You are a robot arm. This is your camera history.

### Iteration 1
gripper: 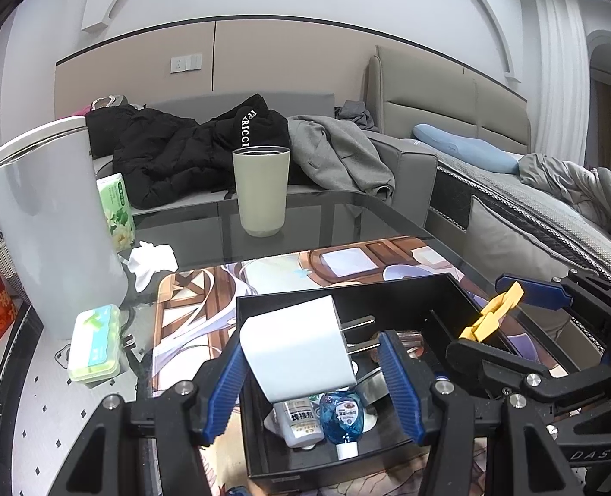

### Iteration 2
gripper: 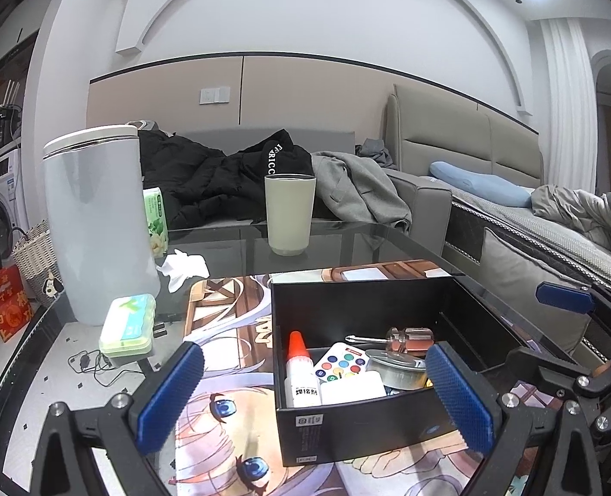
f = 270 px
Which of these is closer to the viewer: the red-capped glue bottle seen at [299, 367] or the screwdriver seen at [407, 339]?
The red-capped glue bottle.

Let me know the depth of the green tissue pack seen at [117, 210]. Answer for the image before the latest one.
32.3 cm.

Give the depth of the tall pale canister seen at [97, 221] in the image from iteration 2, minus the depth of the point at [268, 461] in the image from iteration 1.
8.7 cm.

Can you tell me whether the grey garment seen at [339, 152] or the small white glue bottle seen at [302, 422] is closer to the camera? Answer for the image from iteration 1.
The small white glue bottle.

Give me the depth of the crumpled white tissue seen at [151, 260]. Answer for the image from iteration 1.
31.0 cm.

